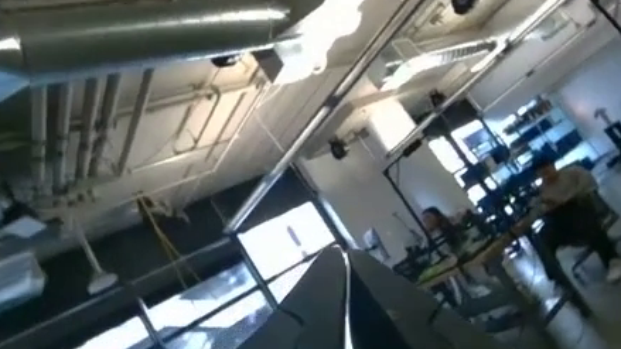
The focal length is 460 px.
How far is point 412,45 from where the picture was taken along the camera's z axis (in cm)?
459.7

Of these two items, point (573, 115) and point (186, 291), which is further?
point (186, 291)

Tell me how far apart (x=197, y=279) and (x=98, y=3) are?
10.931 feet

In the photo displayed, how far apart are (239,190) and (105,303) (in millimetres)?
1942

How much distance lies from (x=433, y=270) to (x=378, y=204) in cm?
120.1

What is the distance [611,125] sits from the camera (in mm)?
4224

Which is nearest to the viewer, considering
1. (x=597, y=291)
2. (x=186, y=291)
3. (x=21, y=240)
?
(x=597, y=291)

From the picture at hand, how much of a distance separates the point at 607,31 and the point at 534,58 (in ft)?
2.22

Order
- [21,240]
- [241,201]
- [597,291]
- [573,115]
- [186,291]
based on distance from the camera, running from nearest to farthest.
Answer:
[597,291] < [21,240] < [573,115] < [186,291] < [241,201]

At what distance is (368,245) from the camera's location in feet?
16.58

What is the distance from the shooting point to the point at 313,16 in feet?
9.69

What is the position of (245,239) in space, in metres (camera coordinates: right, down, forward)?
(-0.753, 0.757, 5.340)

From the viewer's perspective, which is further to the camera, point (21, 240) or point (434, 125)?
point (434, 125)

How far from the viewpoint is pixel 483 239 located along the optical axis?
394.2 centimetres

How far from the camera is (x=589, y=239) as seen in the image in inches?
149.96

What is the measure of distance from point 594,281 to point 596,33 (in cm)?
239.5

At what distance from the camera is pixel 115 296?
4.76 m

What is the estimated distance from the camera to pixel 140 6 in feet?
7.91

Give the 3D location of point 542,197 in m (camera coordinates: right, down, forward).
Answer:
(1.990, 0.195, 3.920)

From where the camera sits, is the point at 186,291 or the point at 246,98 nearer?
the point at 246,98

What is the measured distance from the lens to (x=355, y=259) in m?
0.10

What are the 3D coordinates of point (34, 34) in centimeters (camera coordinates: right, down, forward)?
(-123.7, -62.8, 207.7)

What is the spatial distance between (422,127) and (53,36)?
3882 millimetres
